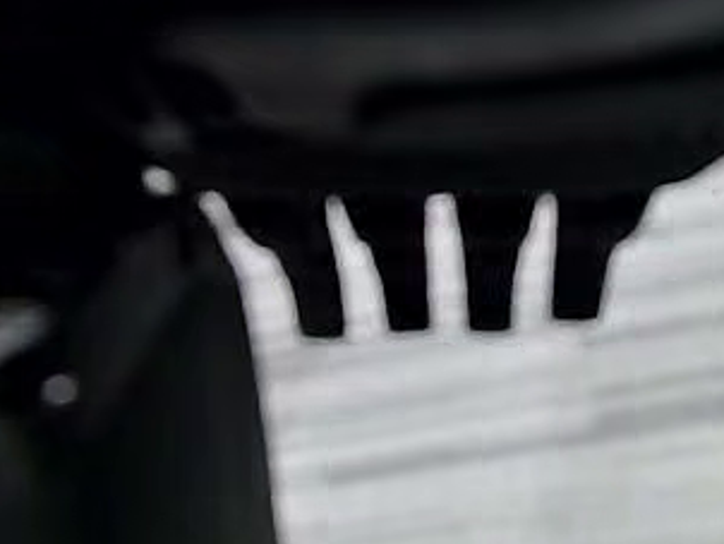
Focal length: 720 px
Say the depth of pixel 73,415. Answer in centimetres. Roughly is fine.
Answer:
Roughly 7 cm.
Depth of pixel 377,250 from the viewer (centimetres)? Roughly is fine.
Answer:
Roughly 13 cm.
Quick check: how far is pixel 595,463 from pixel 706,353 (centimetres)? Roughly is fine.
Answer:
approx 15 cm
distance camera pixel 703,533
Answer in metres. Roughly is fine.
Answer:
That's 0.57 m.
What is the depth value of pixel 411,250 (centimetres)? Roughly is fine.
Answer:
I'd estimate 13 cm.
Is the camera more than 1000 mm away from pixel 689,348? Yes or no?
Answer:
No
